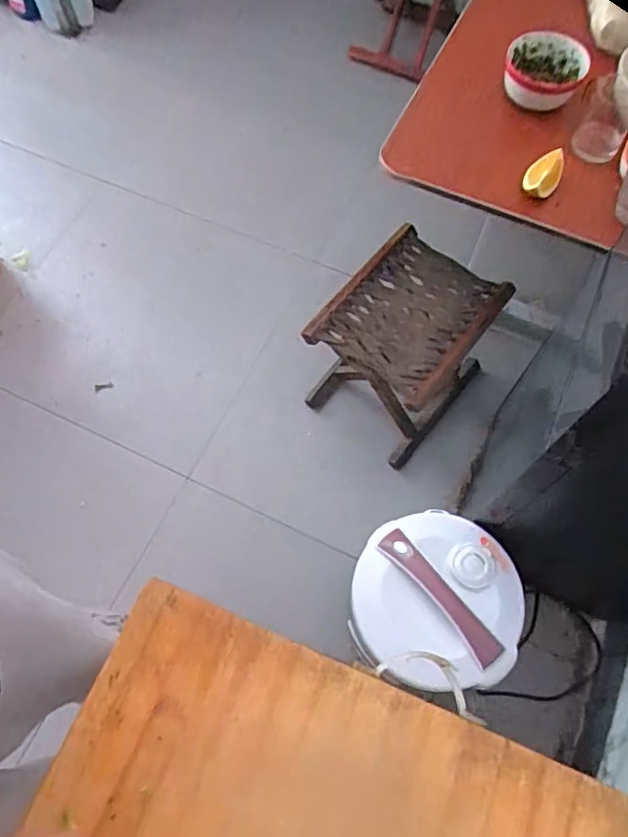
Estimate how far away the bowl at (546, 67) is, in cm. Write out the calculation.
Edges: (503, 69), (589, 69)
True span ~ 14.3 cm
Span in pixels = 589 - 503 = 86 px
Focal length ~ 600 px
Distance from the camera = focal length * true span / span in pixels = 600 * 14.3 / 86 = 99.8 cm
